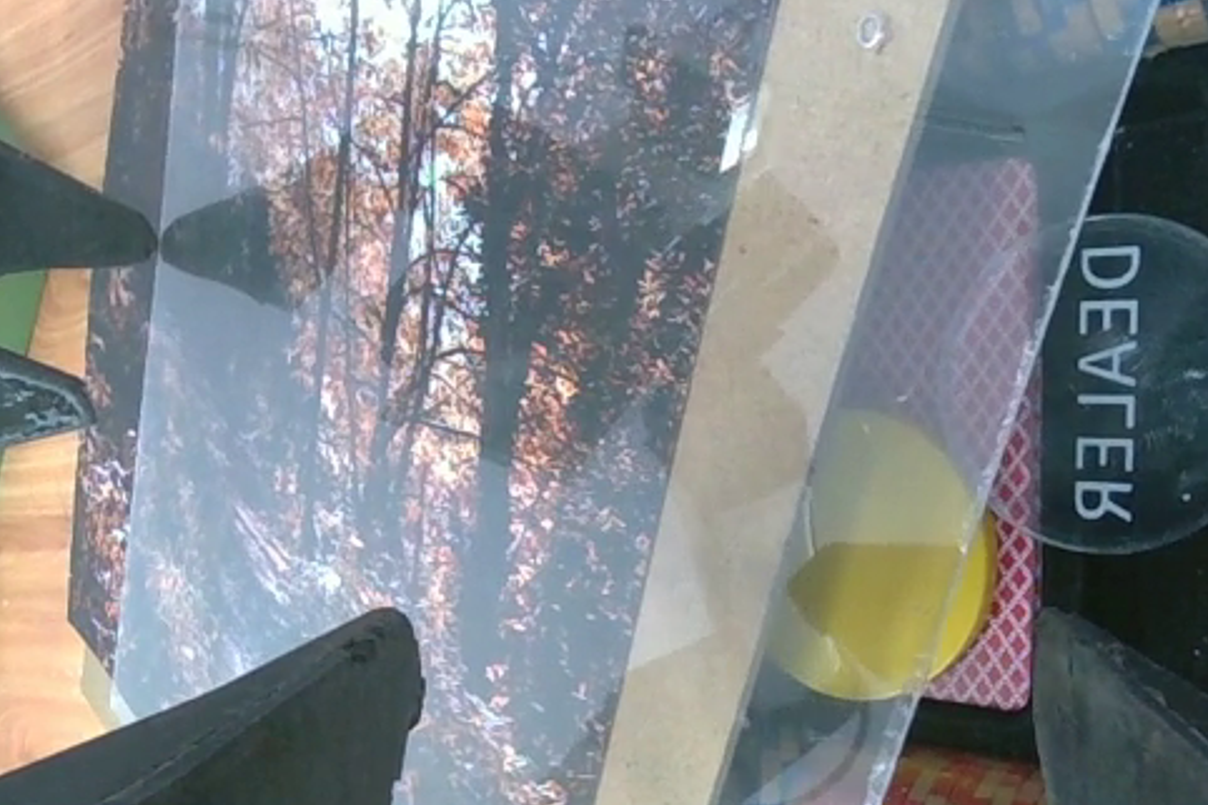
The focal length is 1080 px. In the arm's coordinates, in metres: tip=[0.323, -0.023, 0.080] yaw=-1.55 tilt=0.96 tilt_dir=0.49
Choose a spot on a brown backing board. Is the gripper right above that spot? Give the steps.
Brown backing board: at (843, 119)
Where the gripper would land: (756, 628)
Offset right in the picture ≈ 0.019 m
Offset up in the picture ≈ 0.069 m
Picture right, in the arm's axes = (cos(yaw), sin(yaw)) = (cos(-1.55), sin(-1.55)) = (0.021, -1.000)
Picture up, in the arm's axes = (-sin(yaw), cos(yaw)) = (1.000, 0.021)
Move = offset right · picture right + offset up · picture up = 0.019 · (0.021, -1.000) + 0.069 · (1.000, 0.021) = (0.069, -0.018) m
Goal = tip + move = (0.323, -0.023) + (0.069, -0.018) = (0.392, -0.041) m
Distance to move = √(0.069² + (-0.018)²) = 0.071 m
Lined up (within 0.02 m)? 0.071 ≥ 0.02, so no
